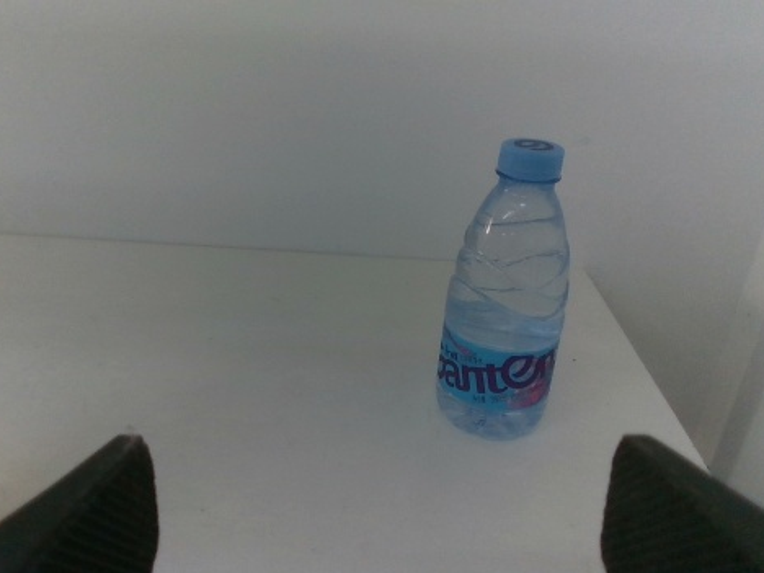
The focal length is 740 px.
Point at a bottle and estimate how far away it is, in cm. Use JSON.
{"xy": [508, 288], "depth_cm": 37.0}
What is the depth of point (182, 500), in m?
0.36
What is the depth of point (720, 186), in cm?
59.6
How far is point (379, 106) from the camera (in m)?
0.58
